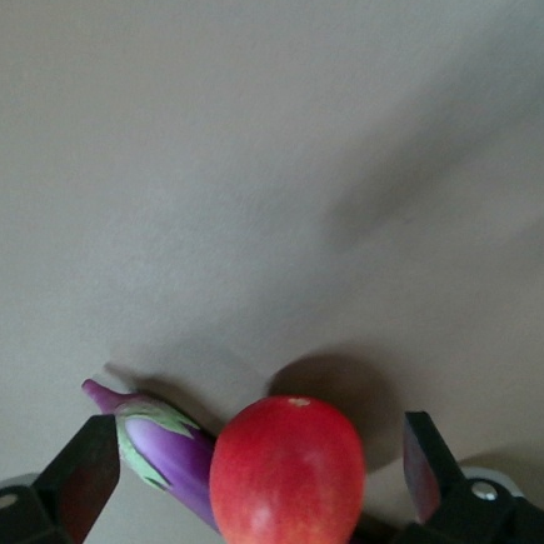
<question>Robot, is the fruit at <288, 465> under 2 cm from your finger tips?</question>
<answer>no</answer>
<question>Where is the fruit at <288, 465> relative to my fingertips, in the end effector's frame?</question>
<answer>0.9 cm right, 3.6 cm down and 3.3 cm forward</answer>
